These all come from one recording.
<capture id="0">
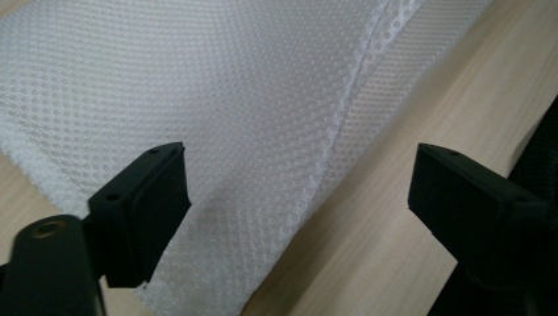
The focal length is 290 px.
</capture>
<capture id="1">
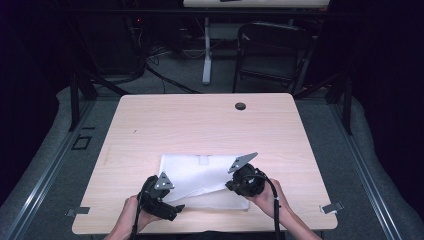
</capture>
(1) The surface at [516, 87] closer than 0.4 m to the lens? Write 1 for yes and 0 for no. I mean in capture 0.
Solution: 1
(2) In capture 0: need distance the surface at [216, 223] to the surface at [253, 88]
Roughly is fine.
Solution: Approximately 0.07 m
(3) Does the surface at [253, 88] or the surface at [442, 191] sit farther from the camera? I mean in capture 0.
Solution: The surface at [253, 88]
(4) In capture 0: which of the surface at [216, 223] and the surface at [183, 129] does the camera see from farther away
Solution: The surface at [183, 129]
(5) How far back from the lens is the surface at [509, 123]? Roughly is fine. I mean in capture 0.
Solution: Approximately 0.16 m
